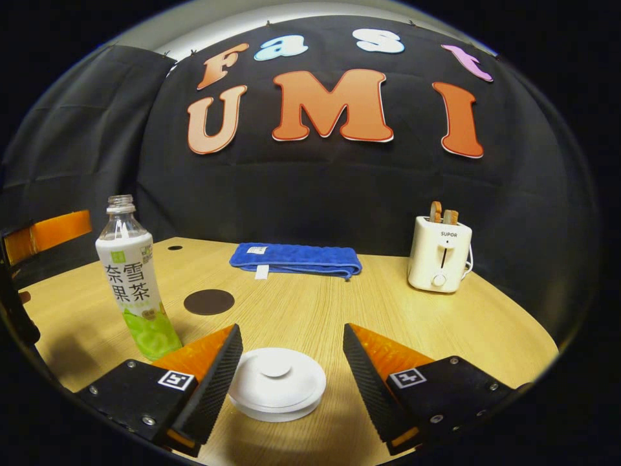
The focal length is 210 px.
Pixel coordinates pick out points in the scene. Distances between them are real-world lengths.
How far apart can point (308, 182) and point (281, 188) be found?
0.10 meters

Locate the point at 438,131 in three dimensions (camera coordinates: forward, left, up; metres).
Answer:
(0.495, -0.415, 0.362)

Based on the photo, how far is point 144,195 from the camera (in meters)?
0.78

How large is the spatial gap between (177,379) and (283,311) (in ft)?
0.97

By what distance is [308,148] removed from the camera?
0.63 m

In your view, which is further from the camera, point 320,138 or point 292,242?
point 292,242

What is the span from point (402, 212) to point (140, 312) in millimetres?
680

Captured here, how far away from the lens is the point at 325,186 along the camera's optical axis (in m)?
0.65

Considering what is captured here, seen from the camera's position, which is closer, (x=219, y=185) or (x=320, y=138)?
(x=320, y=138)

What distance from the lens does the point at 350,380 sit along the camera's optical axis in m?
0.18

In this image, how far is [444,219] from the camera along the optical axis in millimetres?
487

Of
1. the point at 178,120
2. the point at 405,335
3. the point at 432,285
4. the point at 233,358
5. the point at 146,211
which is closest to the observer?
the point at 233,358

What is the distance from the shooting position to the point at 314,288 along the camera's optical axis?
44.5 cm

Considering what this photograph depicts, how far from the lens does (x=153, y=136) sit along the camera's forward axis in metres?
0.67

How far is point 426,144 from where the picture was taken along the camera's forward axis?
1.721 ft

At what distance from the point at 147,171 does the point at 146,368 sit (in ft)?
3.55

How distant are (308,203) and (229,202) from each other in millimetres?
308

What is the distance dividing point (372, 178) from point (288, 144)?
303mm

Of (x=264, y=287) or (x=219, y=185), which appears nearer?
(x=264, y=287)

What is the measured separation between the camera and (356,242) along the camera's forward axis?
680mm

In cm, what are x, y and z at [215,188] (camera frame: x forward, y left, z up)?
(74.9, 37.5, 20.4)

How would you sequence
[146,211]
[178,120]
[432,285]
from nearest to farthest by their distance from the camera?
[432,285] → [178,120] → [146,211]

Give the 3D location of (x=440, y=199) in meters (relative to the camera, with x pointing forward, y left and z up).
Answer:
(0.562, -0.417, 0.123)
